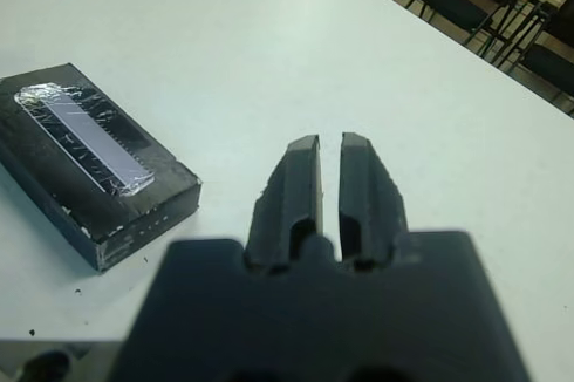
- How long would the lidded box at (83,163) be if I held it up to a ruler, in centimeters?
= 11.9
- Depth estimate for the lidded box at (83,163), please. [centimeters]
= 16.7
